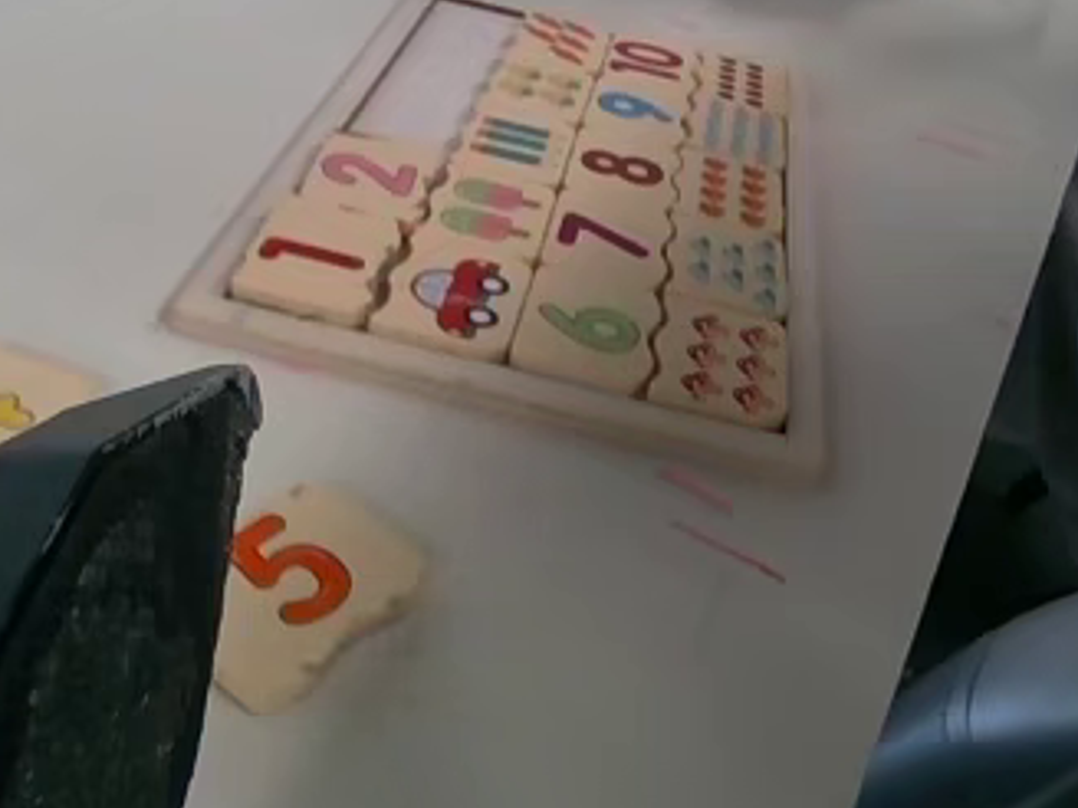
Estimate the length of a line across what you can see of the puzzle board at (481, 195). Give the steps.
True span ≈ 12.6 cm
Endpoints: (286, 147), (816, 278)
Span in the image = √((816 − 286)² + (278 − 147)²) = 546 px
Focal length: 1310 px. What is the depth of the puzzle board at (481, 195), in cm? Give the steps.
Distance from the camera = focal length × true span ÷ span in the image = 1310 × 12.6 ÷ 546 = 30.2 cm
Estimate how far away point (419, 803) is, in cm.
17.0
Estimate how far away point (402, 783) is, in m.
0.172
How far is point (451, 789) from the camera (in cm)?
17.3
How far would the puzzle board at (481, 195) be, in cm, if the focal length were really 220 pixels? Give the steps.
Distance from the camera = focal length × true span ÷ span in the image = 220 × 12.6 ÷ 546 = 5.1 cm
